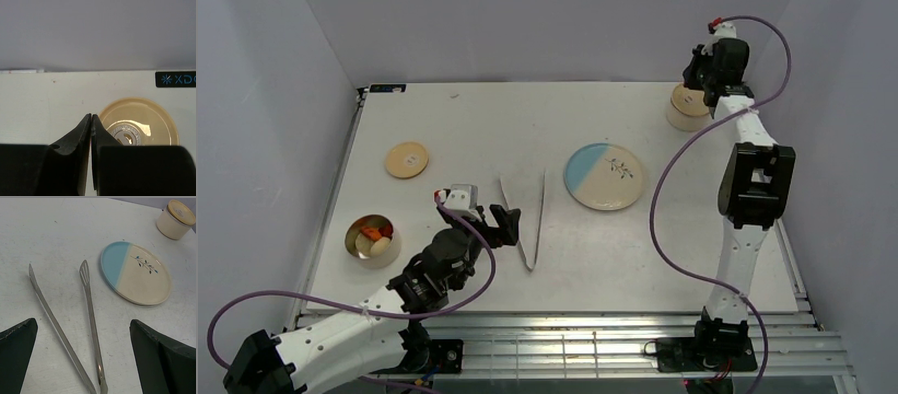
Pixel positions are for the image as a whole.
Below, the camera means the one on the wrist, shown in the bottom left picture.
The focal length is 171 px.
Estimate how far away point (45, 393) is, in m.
0.261
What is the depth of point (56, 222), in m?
0.463
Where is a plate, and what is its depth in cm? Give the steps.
Pixel: (137, 274)
Endpoints: (104, 250), (166, 298)
Size in the image = √((166 - 104)² + (298 - 250)²) = 78 px
Real size ≈ 20.6 cm
Depth = focal length × real size / size in the image = 171 × 20.6 / 78 = 45.2 cm
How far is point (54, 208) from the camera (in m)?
0.492
